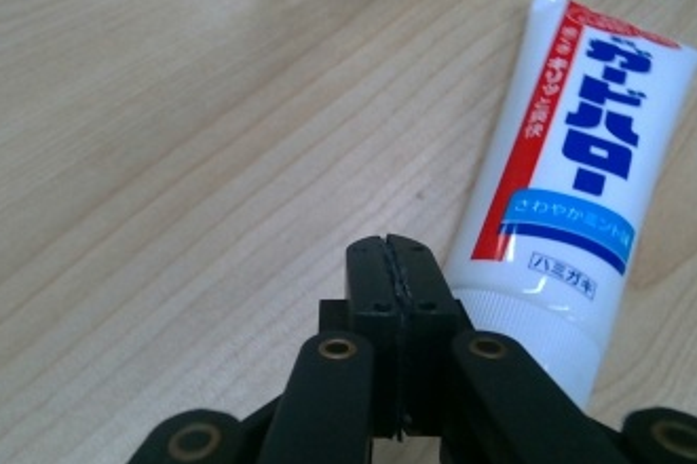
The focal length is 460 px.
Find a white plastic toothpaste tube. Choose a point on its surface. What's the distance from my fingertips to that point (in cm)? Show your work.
Where the fingertips would meet: at (377, 257), depth ~ 11.2 cm
White plastic toothpaste tube: at (539, 258), depth ~ 11.9 cm
Forward = object depth - fingertip depth = 11.9 - 11.2 = 0.7 cm
Right of the fingertips ~ 4.3 cm
Down from the fingertips ~ 0.0 cm
Total distance = sqrt(forward**2 + right**2 + down**2) = sqrt(0.7**2 + 4.3**2 + 0.0**2) = 4.4 cm
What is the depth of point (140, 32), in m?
0.166
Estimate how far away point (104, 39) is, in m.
0.165
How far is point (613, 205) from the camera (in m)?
0.123
